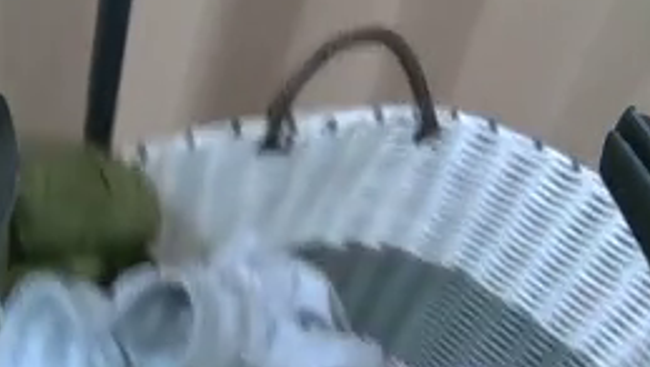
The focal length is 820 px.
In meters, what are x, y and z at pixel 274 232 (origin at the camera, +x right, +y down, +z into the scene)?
(-0.040, 0.037, 0.628)

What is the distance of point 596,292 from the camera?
26.19 inches

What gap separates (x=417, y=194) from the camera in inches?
26.15

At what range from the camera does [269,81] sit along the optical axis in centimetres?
84.3

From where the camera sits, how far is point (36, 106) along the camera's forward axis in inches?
34.35

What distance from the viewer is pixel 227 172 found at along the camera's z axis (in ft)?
1.806

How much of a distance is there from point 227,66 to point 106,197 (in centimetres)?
43.1

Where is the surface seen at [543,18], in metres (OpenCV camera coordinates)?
(0.214, -0.163, 0.821)

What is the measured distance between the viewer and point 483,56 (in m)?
0.693

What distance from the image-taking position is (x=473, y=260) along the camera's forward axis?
69.9cm

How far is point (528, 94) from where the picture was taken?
0.701 meters

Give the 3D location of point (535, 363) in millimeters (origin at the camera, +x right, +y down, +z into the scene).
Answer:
(176, 151, 703)

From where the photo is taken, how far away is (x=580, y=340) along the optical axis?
0.681 metres
